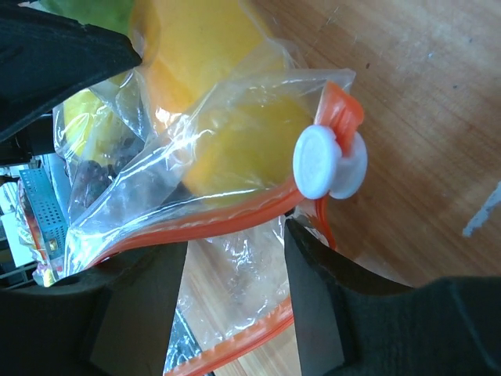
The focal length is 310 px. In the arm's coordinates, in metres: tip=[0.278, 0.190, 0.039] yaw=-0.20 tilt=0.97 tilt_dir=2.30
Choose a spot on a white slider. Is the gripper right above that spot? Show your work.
White slider: at (322, 171)
Going straight down, the gripper lands at: (274, 210)
Error right in the image ≈ 0.055 m
Error up in the image ≈ 0.044 m
Image right, in the arm's axes = (cos(yaw), sin(yaw)) = (cos(-0.20), sin(-0.20)) = (0.980, -0.199)
Image up, in the arm's axes = (-sin(yaw), cos(yaw)) = (0.199, 0.980)
Move = error right * image right + error up * image up = 0.055 * (0.980, -0.199) + 0.044 * (0.199, 0.980) = (0.063, 0.032) m
Target = tip + move = (0.278, 0.190) + (0.063, 0.032) = (0.341, 0.222) m
Length of the move = sqrt(0.063^2 + 0.032^2) = 0.071 m
Lined up (within 0.02 m)? 0.071 >= 0.02, so no
